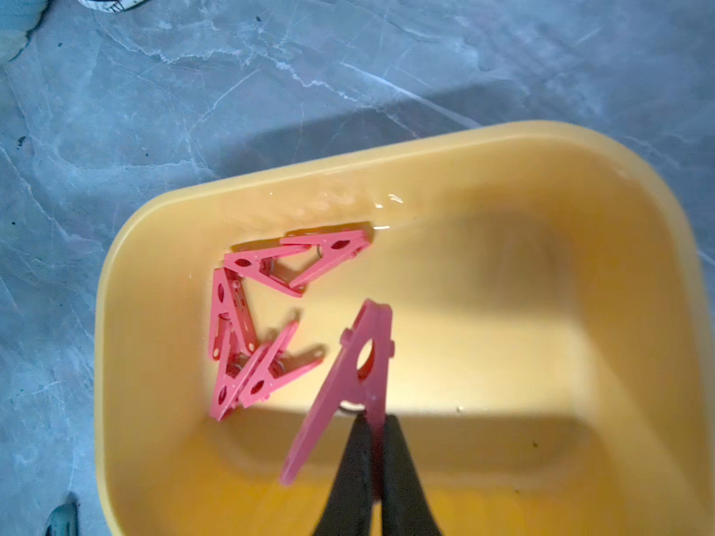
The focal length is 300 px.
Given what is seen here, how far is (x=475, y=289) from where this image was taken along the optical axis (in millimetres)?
163

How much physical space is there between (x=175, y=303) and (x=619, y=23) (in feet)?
0.930

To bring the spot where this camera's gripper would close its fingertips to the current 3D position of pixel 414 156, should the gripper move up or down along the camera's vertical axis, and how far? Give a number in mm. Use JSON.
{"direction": "up", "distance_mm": 88}

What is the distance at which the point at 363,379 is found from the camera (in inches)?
3.50

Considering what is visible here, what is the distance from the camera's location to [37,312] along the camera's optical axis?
258 mm

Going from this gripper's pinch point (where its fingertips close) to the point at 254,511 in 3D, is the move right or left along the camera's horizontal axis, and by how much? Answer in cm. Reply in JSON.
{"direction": "left", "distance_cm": 5.7}

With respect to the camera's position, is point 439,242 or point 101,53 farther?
point 101,53

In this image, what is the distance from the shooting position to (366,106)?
0.188m

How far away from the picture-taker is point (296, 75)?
0.203 meters

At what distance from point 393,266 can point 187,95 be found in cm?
19.8

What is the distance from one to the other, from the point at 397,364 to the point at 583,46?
0.193m

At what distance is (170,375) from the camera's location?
0.565 feet

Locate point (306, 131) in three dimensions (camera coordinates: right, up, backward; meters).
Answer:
(-0.033, 0.085, -0.199)

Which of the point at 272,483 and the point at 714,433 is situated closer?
the point at 714,433

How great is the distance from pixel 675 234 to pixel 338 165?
0.372ft

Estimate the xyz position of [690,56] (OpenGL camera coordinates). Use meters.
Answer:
(0.168, 0.100, -0.144)

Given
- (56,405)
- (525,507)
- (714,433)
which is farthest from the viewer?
(56,405)

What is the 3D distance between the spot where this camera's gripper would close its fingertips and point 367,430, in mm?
15

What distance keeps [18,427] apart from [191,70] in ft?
1.000

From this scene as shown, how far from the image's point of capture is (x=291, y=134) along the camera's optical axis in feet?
0.661

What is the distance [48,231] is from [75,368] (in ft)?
0.364

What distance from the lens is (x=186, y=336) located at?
0.183 meters

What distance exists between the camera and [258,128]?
209mm

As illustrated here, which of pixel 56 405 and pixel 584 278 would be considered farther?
pixel 56 405

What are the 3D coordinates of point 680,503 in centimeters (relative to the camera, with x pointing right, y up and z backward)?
(10.9, -7.4, -9.9)

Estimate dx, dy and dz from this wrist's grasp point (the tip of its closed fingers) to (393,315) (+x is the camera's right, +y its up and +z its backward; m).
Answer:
(0.018, 0.023, -0.078)

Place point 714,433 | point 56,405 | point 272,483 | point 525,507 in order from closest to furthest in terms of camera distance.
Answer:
point 714,433, point 525,507, point 272,483, point 56,405
